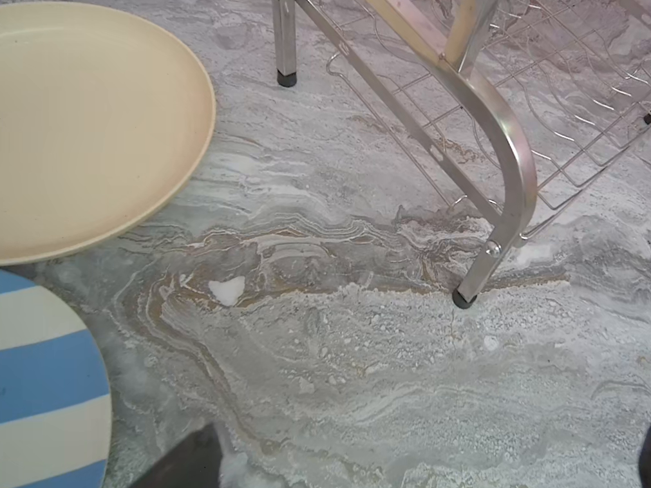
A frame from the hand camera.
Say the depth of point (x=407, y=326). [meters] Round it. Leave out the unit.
0.30
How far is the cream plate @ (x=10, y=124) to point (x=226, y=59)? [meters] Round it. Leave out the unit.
0.15
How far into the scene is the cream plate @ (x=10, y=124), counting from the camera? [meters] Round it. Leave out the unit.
0.34
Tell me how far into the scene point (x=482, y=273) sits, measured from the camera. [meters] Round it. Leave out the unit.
0.26
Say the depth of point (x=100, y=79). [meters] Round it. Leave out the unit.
0.36
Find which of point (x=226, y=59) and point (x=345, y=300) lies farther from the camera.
point (x=226, y=59)
